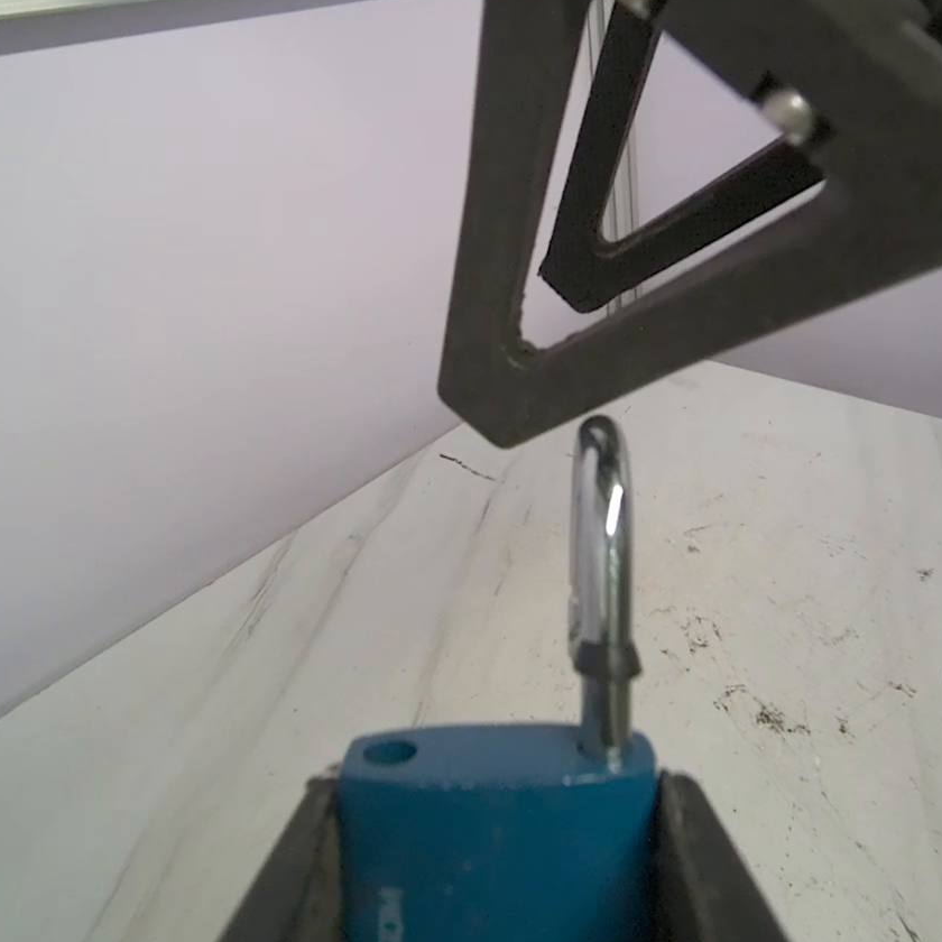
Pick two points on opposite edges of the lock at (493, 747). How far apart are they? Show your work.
Actual span ≈ 3.6 cm
Edges: (349, 747), (650, 747)
Span in pixels = 650 - 349 = 301 px
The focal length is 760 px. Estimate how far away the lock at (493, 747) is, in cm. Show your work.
Depth = focal length × actual span / span in pixels = 760 × 3.6 / 301 = 9.1 cm
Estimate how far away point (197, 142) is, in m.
0.522
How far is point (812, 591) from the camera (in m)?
0.488
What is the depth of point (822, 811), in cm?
36.4
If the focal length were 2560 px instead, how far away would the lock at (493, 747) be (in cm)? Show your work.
Depth = focal length × actual span / span in pixels = 2560 × 3.6 / 301 = 30.6 cm
